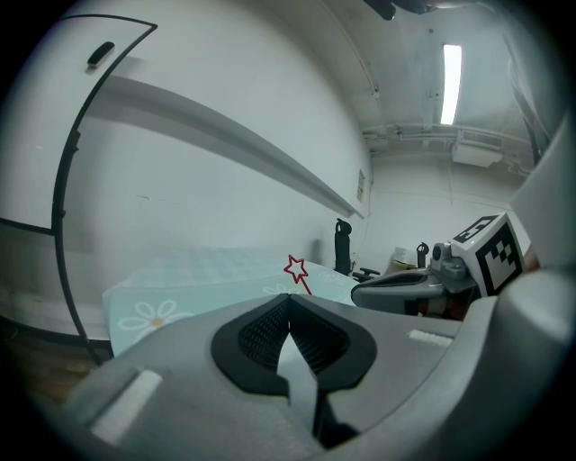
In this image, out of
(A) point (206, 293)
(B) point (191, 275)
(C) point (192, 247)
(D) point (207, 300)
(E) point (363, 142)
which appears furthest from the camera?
(E) point (363, 142)

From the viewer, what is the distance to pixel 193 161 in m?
0.617

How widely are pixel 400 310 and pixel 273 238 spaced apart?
1079 mm

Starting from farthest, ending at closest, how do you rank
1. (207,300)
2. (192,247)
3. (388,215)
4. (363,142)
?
(388,215) → (363,142) → (192,247) → (207,300)

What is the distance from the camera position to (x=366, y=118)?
1.832m

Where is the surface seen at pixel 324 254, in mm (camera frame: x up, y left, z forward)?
(-370, -529, 1921)

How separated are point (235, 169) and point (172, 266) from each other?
2.192 ft

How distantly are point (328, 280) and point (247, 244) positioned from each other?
614 mm

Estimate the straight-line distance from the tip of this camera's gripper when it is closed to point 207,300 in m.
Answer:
0.333

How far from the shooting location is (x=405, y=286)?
0.355ft

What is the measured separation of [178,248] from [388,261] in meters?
3.190

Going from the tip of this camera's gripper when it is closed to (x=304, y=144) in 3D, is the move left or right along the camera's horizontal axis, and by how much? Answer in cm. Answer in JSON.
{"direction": "right", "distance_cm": 13.0}

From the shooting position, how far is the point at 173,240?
0.610m

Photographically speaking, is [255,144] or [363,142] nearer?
[255,144]

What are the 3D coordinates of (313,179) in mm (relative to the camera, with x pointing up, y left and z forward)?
(497, -256, 1306)

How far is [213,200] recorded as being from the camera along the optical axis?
2.450 feet

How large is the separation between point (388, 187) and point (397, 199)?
0.336 m

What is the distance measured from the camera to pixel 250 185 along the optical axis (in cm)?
91.5

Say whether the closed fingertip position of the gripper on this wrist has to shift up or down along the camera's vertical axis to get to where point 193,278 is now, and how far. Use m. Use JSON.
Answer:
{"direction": "down", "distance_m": 0.114}

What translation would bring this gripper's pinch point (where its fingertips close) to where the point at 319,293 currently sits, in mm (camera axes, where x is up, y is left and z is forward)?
(-204, -114, 390)

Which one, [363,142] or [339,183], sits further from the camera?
[363,142]

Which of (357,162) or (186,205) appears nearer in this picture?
(186,205)

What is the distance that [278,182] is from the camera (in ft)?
3.592

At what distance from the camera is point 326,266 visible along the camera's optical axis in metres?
2.039

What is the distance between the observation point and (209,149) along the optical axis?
66.0 cm

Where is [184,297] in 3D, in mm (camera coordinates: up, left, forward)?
(-182, 276, 286)

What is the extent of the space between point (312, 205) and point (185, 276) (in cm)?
136.1
